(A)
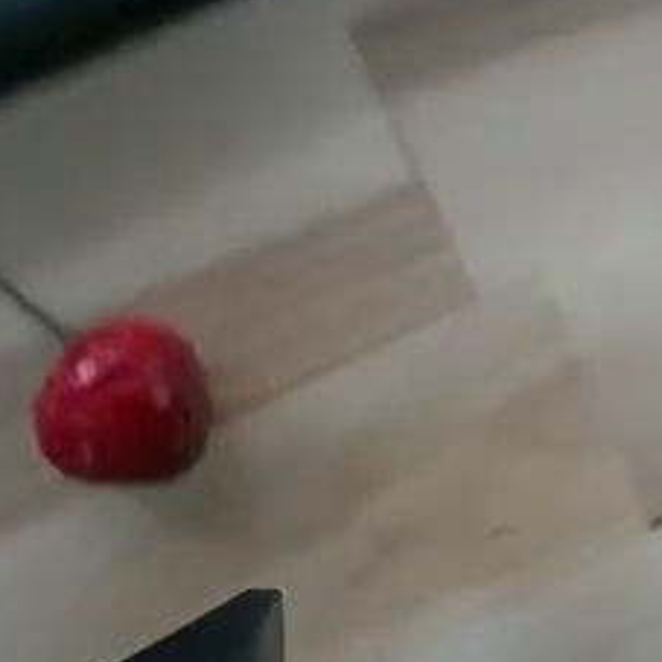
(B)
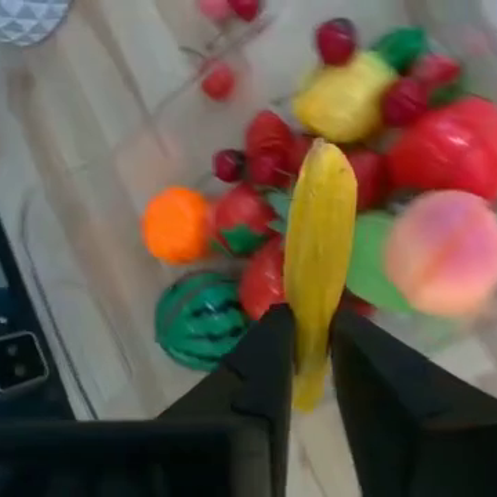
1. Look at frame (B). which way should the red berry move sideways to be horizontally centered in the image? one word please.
Left.
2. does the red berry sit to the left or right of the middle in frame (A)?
Left.
